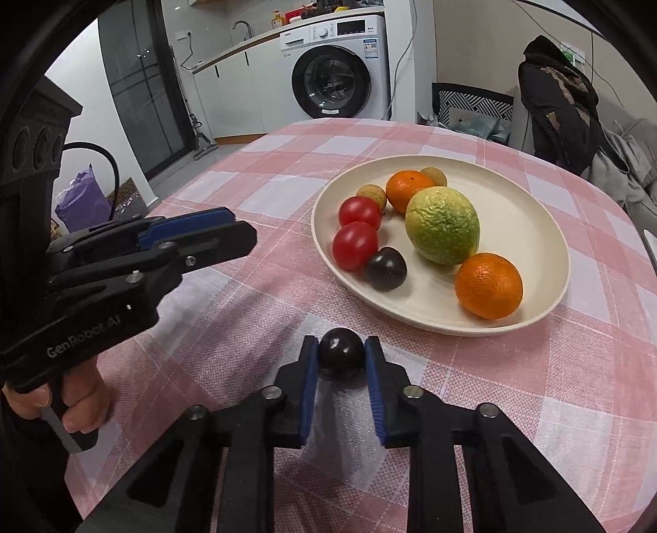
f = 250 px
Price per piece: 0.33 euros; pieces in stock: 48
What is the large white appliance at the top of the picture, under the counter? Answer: It is a front-loading washing machine.
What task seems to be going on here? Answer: A gripper seems to be picking up or placing a small round item near a plate.
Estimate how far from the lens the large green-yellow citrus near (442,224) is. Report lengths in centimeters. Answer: approximately 13.8 cm
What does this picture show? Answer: A gripper is around a dark round fruit on a pink checked tablecloth, next to a plate of mixed fruit, with a washing machine and kitchen counter in the background.
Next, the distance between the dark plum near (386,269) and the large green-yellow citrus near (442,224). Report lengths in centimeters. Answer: approximately 4.4 cm
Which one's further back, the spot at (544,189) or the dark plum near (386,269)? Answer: the spot at (544,189)
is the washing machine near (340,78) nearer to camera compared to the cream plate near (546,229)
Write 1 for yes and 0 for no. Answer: 0
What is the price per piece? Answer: 0.33 euros
